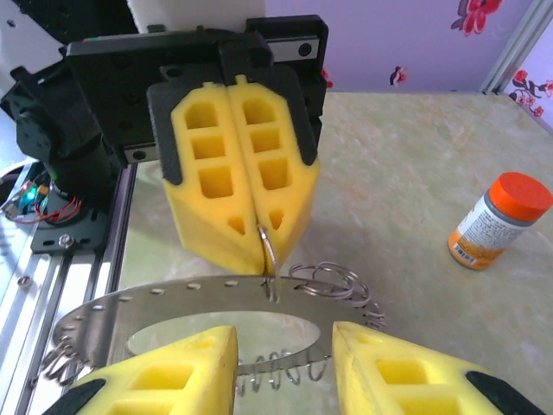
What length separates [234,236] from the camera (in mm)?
100

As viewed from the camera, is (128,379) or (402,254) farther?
(402,254)

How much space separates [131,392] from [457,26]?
0.803 metres

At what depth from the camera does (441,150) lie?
53.8cm

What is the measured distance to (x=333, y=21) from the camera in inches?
24.14

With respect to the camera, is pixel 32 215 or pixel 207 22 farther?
pixel 32 215

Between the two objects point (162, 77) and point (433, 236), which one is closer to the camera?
point (162, 77)

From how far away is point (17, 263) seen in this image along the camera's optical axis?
0.331 m

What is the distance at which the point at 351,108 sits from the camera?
0.589 m

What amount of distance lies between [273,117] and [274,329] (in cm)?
24.8

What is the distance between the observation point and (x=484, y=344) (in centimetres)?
33.0

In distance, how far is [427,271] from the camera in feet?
1.245

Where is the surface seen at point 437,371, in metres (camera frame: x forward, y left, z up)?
(0.065, -0.031, -0.032)

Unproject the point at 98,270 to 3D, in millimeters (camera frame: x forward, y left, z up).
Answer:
(339, 183, -63)

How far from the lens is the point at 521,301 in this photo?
36.7cm

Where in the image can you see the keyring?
(270, 251)

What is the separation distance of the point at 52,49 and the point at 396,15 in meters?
0.577

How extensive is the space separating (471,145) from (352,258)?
1.097ft
